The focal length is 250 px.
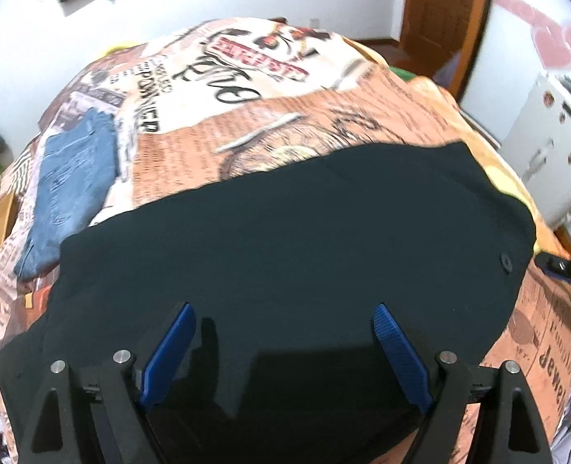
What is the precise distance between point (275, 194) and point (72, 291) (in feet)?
0.624

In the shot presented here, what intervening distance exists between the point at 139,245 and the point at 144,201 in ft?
0.231

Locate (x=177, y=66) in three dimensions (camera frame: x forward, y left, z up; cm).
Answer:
(42.7, 23.6, 36.3)

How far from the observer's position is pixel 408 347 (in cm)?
7.8

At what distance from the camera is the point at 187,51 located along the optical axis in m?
0.441

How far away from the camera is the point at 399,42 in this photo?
159.4 cm

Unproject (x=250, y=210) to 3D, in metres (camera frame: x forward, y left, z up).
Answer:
(0.177, 0.025, 0.015)

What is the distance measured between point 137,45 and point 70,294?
725mm

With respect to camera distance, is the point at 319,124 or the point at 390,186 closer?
the point at 390,186

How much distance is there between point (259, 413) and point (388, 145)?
243mm

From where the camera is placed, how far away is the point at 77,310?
13.9 centimetres

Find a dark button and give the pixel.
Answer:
(504, 260)

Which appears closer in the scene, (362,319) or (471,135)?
(362,319)

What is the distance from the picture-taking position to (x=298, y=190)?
186 millimetres

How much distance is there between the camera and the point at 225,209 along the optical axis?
17.8 centimetres

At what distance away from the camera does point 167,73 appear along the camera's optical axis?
1.382ft

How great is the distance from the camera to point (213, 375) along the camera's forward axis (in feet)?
0.379

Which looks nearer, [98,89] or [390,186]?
[390,186]

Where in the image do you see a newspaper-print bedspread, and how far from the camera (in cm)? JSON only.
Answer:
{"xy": [292, 136], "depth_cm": 26.5}
